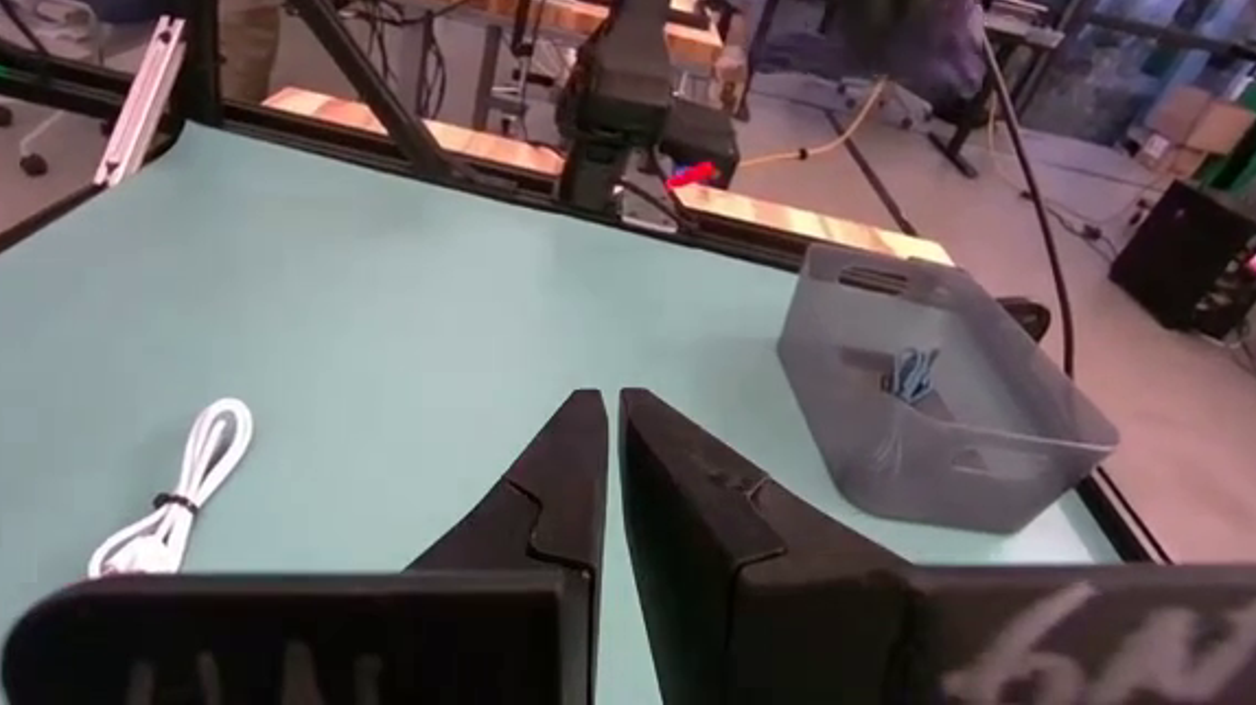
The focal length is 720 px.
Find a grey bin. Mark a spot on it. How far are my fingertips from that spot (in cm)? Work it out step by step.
Where the fingertips would meet: pixel (625, 431), depth ≈ 10.9 cm
Grey bin: pixel (968, 460), depth ≈ 38.3 cm
Forward = object depth - fingertip depth = 38.3 - 10.9 = 27.4 cm
Right of the fingertips ≈ 21.2 cm
Down from the fingertips ≈ 6.3 cm
Distance = √(forward² + right² + down²) = √(27.4² + 21.2² + 6.3²) = 35.2 cm
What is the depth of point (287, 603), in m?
0.035
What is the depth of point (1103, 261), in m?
3.311
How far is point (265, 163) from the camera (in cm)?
62.0
